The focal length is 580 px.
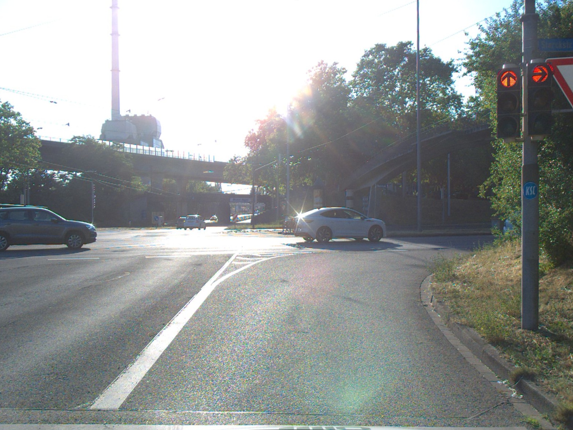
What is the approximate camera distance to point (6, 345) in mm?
6624

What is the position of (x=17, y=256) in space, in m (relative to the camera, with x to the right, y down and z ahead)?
(-9.25, 1.34, 20.00)

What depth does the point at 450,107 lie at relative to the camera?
73921 millimetres

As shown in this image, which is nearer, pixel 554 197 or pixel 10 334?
pixel 10 334

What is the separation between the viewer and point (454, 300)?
9245mm

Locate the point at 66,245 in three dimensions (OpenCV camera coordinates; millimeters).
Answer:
(-8577, 1134, 22645)

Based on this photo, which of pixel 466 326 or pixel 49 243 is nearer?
pixel 466 326

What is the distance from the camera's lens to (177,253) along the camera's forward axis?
815 inches

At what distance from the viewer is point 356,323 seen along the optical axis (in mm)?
8007

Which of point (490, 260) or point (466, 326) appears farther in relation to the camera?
point (490, 260)

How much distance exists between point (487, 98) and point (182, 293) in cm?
723

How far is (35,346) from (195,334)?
6.01 ft

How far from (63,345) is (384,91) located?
71.1 metres

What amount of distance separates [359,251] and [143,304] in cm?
1337

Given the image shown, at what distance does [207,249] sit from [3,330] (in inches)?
608

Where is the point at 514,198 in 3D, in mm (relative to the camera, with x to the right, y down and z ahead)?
(5057, -354, 12748)

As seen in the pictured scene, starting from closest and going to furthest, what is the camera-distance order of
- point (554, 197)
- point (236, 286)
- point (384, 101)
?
point (554, 197), point (236, 286), point (384, 101)

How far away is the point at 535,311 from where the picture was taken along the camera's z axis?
7920 mm

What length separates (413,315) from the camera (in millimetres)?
8699

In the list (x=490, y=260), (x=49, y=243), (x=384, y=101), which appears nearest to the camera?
(x=490, y=260)

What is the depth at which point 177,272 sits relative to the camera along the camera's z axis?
14.6 metres

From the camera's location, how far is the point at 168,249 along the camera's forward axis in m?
22.3

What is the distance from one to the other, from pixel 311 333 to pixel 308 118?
72015 mm
